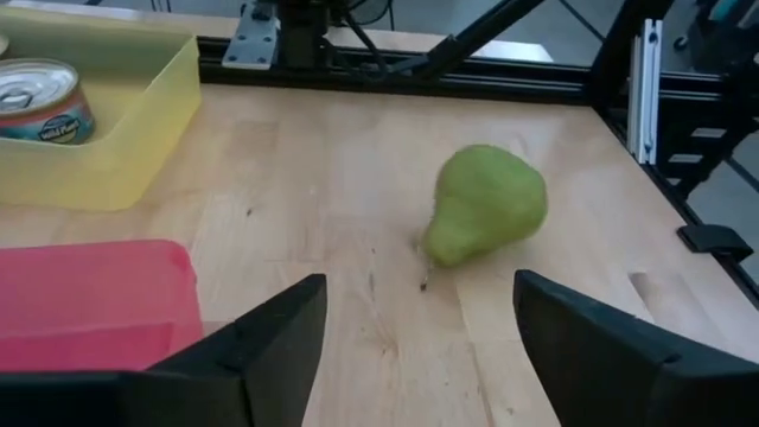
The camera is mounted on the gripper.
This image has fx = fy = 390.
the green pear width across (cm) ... 8
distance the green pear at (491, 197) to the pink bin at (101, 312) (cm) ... 25
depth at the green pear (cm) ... 26
